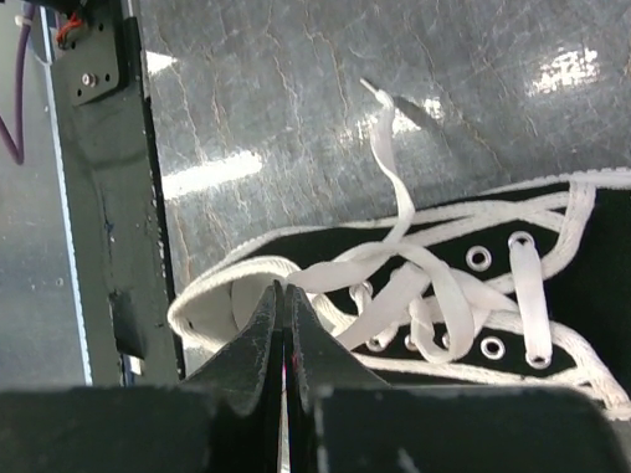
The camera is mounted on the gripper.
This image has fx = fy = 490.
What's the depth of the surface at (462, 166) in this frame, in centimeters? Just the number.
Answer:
23.6
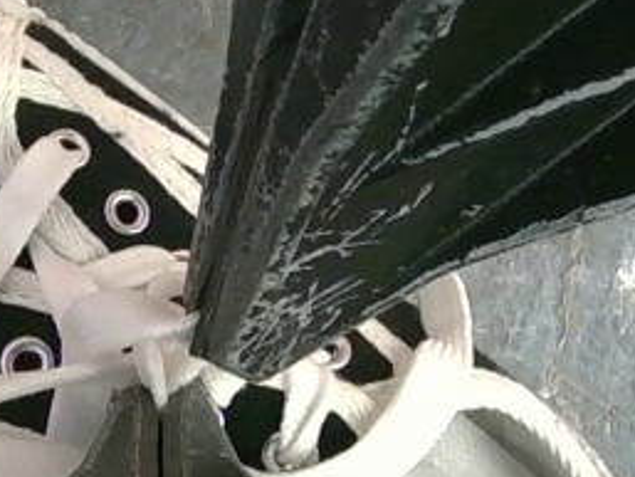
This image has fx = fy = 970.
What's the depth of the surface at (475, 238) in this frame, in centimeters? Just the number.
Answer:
11.5
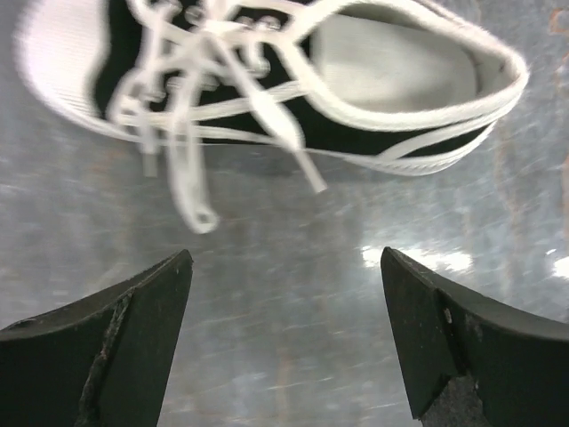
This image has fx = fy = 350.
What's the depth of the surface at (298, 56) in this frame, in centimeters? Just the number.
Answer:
12.9
